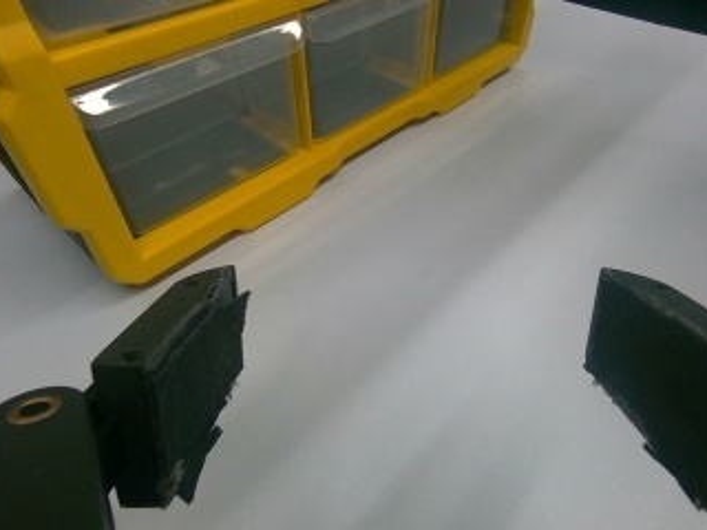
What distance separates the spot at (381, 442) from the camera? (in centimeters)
Roughly 20.1 centimeters.
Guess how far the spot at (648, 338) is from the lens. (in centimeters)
Roughly 6.8 centimeters.
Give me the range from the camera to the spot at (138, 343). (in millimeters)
I'd estimate 74 millimeters.
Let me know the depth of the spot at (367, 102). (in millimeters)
The spot at (367, 102) sits about 326 millimeters away.
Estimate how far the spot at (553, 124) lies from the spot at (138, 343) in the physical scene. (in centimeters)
I get 37.4 centimeters.
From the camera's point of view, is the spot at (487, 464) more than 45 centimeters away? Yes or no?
no
